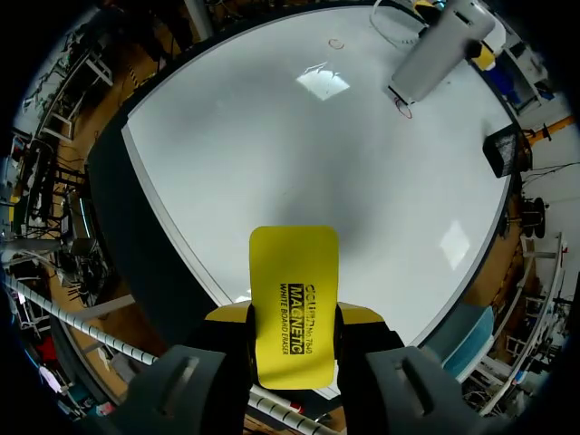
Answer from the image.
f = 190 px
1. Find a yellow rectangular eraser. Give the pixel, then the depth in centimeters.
(292, 300), 9.3 cm
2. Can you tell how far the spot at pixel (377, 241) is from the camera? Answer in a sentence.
The depth is 19.4 cm.
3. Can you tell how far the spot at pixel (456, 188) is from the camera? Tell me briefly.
20.1 cm from the camera.
